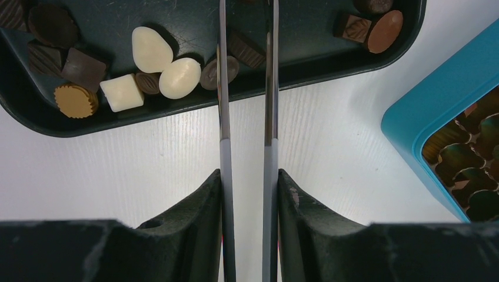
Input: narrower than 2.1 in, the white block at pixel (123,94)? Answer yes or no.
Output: Yes.
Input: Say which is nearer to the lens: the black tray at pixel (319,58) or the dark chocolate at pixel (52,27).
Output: The dark chocolate.
